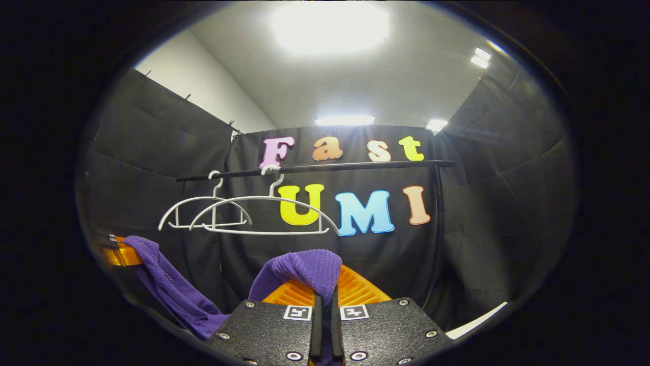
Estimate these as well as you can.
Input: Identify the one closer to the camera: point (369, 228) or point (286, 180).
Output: point (369, 228)
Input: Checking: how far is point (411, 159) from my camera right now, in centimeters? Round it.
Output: 110
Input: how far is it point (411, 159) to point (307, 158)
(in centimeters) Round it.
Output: 78
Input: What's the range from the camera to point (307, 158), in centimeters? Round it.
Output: 116
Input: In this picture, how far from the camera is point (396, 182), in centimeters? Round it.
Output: 103
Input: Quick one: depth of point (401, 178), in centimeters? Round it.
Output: 104
